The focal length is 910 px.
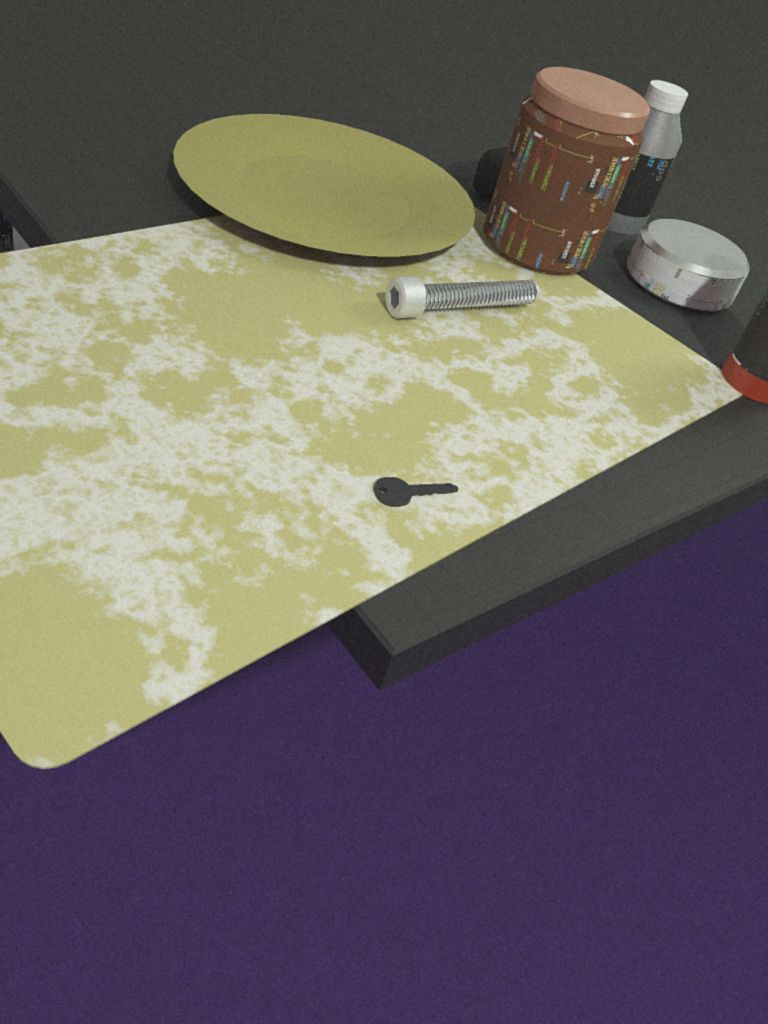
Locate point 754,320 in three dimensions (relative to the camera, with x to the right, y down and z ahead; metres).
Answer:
(0.236, -0.122, 0.579)

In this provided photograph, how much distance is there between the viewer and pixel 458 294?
572 millimetres

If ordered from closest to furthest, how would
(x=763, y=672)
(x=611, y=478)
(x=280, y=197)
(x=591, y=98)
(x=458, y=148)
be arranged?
(x=611, y=478) < (x=591, y=98) < (x=280, y=197) < (x=458, y=148) < (x=763, y=672)

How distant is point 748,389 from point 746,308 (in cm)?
13.6

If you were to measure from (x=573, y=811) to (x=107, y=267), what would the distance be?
3.761 ft

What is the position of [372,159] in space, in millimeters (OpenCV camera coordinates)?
(-9, -279, 717)

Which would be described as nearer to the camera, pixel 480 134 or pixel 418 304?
pixel 418 304

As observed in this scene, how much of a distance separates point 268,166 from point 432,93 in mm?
303

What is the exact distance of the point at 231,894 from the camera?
3.901 feet

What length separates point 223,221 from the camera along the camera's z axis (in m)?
0.61

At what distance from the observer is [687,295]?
65.8cm

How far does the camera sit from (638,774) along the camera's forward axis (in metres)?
1.47

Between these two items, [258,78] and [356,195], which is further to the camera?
[258,78]

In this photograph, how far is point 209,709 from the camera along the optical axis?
1.38 metres

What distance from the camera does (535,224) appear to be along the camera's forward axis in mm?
631

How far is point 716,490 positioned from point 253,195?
37.1 cm

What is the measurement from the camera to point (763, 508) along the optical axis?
6.878 feet
